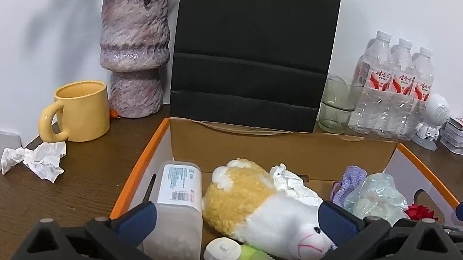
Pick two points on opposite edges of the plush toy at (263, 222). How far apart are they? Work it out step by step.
Physical span ≈ 5.1 cm
Edges: (248, 244), (285, 193)
Span in the image = √((285 - 248)² + (244 - 193)²) = 63 px
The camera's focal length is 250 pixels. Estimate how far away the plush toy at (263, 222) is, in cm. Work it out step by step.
Distance = focal length × physical span / span in the image = 250 × 5.1 / 63 = 20.2 cm
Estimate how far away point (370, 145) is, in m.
0.320
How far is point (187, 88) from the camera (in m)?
0.409
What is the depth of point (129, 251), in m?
0.070
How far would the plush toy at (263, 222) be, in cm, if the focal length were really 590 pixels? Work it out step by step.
Distance = focal length × physical span / span in the image = 590 × 5.1 / 63 = 47.8 cm
